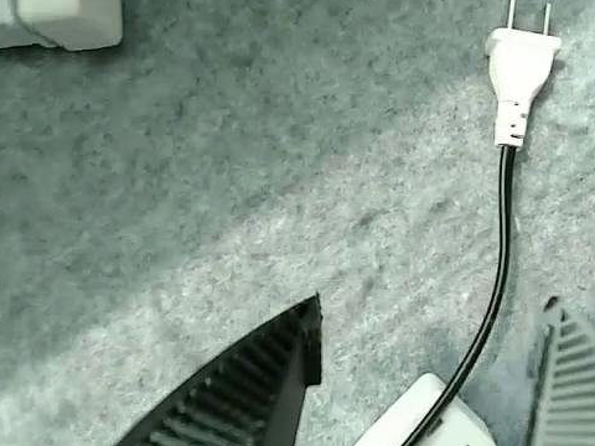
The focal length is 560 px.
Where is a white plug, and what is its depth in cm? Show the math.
Location: (521, 55)
Opposite edges: (489, 62), (543, 82)
Span in the image = √((543 − 489)² + (82 − 62)²) = 58 px
Real span ≈ 2.0 cm
Distance from the camera = focal length × real span ÷ span in the image = 560 × 2.0 ÷ 58 = 19.3 cm
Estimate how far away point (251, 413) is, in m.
0.095
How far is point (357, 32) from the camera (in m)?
0.198
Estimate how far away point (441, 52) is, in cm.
19.7
